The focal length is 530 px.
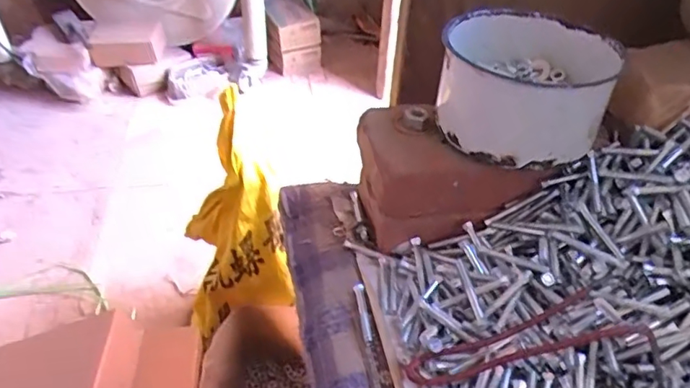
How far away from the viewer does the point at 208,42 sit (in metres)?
1.591

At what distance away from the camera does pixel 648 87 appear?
0.466 meters

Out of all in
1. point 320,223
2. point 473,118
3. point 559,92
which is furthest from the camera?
point 320,223

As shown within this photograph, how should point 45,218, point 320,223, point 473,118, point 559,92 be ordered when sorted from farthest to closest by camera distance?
point 45,218 > point 320,223 > point 473,118 > point 559,92

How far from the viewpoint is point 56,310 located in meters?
1.007

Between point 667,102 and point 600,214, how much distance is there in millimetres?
125

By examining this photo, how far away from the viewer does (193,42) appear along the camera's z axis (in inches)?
61.93

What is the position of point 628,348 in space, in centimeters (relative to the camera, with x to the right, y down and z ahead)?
(19.6, 10.7, 36.8)

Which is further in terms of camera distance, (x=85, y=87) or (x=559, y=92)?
(x=85, y=87)

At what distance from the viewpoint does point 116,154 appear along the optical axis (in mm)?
1377

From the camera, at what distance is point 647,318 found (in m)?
0.369

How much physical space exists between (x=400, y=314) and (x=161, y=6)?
1345 mm

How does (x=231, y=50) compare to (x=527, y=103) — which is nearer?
(x=527, y=103)

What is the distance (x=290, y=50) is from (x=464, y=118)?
1267mm

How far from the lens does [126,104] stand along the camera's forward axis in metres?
1.515

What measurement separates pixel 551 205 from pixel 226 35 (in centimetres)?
131.6

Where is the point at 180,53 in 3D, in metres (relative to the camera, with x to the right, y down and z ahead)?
(-0.492, -0.423, 1.594)

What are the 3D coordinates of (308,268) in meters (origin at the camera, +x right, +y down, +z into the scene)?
(-0.033, 0.068, 0.487)

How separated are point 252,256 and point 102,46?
3.433 feet

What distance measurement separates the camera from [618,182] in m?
0.448

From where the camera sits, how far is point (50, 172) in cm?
129.1

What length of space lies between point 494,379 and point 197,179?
3.549 ft

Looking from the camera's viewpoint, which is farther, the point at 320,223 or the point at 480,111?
the point at 320,223
